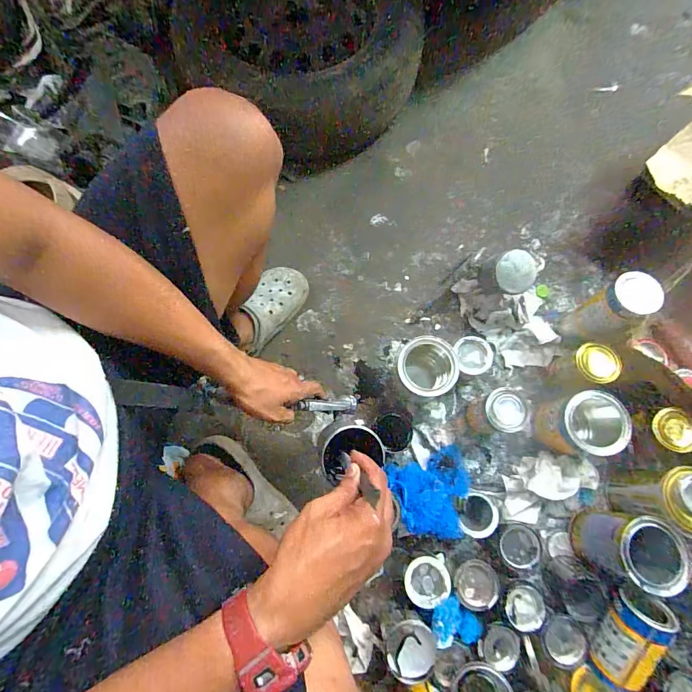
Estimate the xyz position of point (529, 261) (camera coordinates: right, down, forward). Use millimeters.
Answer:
(327, -151, 688)

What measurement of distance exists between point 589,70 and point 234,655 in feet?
4.599

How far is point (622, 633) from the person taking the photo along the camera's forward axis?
55.5cm

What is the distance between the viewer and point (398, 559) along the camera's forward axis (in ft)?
2.341

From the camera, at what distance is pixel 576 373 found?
2.518 feet

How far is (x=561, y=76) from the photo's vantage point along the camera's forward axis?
1.021 meters

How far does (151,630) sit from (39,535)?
15.5 cm

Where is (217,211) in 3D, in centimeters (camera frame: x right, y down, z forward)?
(-14.2, -14.8, 42.4)

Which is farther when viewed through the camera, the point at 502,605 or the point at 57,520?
the point at 502,605

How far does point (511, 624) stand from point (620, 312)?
0.533 metres

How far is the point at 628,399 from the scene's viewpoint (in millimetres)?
695

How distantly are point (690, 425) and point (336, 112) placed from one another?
2.942ft

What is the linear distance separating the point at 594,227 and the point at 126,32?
1155 millimetres

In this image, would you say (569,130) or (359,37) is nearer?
(359,37)

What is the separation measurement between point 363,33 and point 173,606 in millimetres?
985

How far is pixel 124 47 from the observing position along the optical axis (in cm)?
86.7

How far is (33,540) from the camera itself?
29.2 centimetres

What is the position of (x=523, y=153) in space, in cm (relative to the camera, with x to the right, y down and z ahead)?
(43.7, -47.3, 94.9)

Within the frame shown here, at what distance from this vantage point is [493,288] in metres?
0.805

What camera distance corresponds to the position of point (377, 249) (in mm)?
875

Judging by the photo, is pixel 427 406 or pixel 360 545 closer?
pixel 360 545

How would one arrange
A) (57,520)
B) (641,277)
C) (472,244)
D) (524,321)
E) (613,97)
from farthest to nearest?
(613,97) → (472,244) → (524,321) → (641,277) → (57,520)

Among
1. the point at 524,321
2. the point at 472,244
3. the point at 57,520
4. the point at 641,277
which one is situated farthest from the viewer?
the point at 472,244
